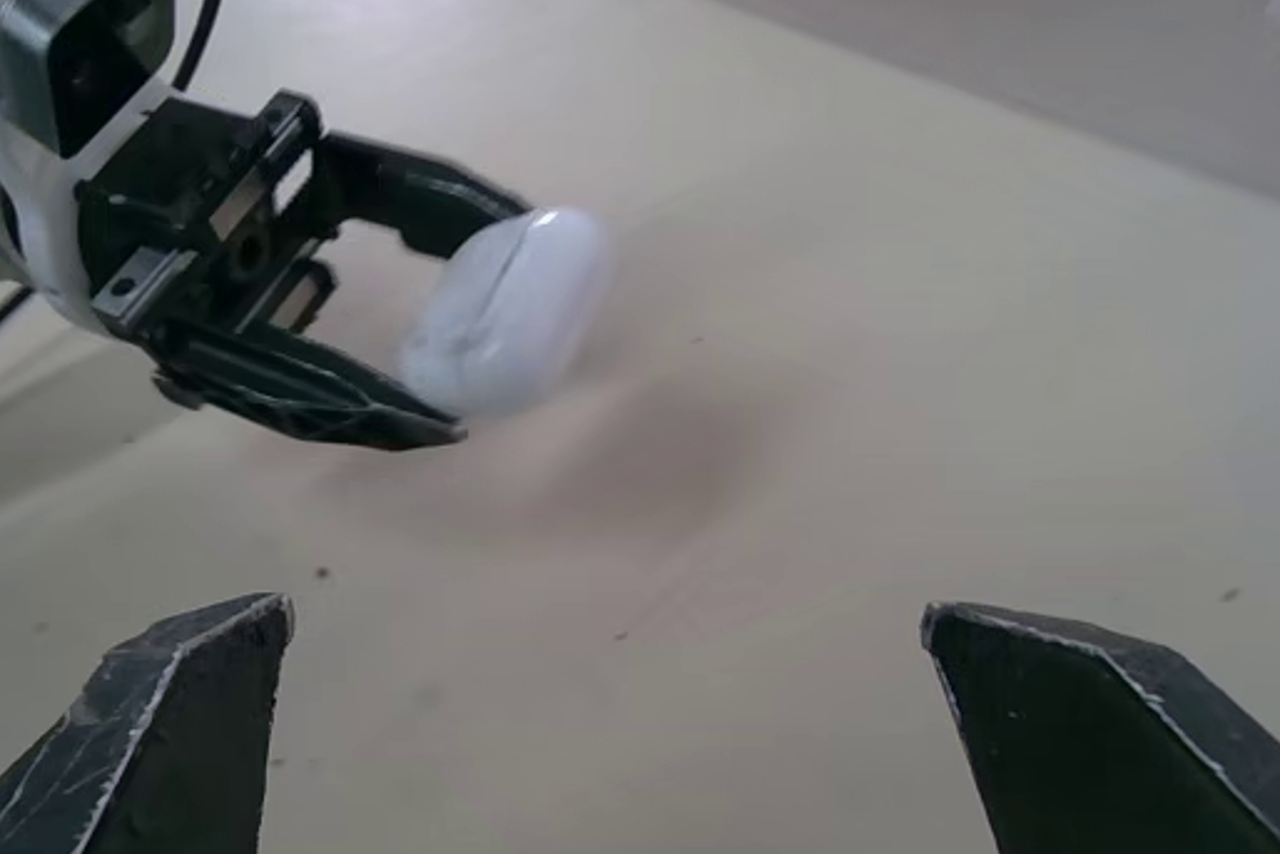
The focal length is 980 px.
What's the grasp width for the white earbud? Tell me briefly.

3.5 centimeters wide.

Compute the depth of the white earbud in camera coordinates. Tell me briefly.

Roughly 20.8 centimeters from the viewpoint.

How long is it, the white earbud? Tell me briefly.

Around 5.1 centimeters, longest side.

